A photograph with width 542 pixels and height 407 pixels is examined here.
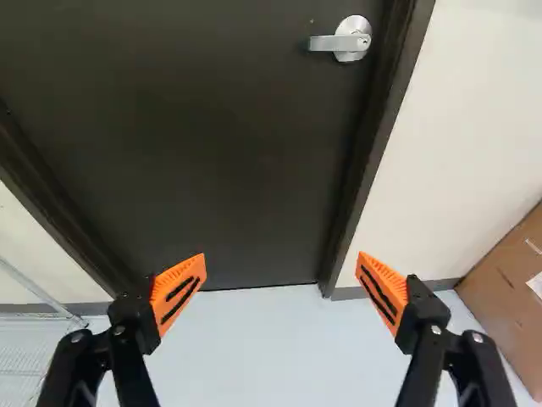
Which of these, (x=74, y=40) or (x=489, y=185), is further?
(x=489, y=185)

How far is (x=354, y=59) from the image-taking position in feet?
1.482

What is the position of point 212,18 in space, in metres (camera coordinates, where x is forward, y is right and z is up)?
(0.396, -0.132, 0.388)

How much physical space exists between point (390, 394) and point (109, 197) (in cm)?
122.1

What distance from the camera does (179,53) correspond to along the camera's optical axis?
0.428 metres

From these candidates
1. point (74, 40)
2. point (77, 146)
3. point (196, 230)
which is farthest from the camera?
point (196, 230)

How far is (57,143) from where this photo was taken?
0.520 m

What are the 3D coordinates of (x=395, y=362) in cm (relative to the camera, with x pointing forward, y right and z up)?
(83.2, 49.4, -63.1)

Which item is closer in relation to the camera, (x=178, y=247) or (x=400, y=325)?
(x=400, y=325)

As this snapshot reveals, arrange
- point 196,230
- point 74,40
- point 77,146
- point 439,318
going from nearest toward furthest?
point 439,318 → point 74,40 → point 77,146 → point 196,230

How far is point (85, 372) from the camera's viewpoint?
0.096 meters

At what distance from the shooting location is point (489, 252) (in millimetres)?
856

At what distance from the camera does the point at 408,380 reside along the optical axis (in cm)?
8.3

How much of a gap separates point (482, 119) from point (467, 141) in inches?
2.31

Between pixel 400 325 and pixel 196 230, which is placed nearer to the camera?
pixel 400 325

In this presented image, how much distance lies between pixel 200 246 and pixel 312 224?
46.0cm

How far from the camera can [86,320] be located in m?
0.961

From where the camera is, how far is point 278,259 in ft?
2.975

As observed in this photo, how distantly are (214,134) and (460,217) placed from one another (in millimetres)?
877

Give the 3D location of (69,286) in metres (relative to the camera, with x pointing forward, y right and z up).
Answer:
(0.822, -0.873, -0.310)

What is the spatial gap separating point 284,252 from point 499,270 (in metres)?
0.890

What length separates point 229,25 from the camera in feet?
1.328

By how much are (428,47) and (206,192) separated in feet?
2.149
